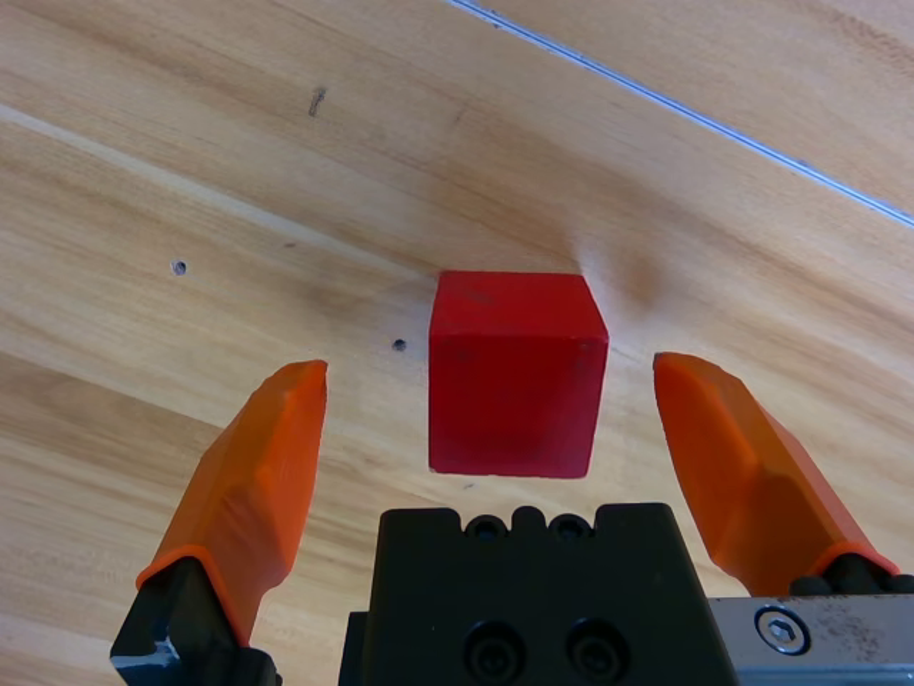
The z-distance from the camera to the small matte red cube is one hundred twenty-three millimetres.
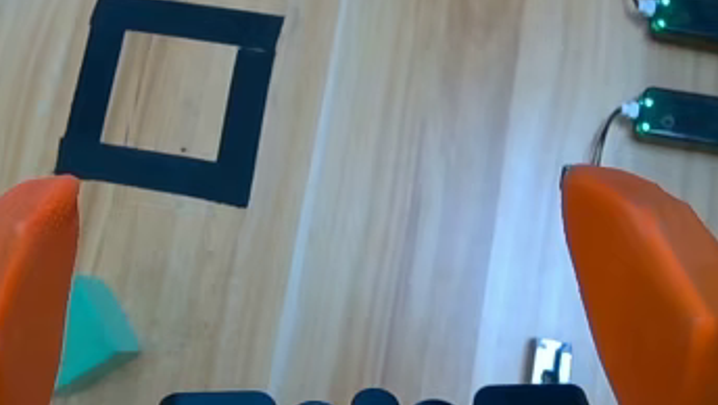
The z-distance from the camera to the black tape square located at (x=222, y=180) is four hundred eleven millimetres.
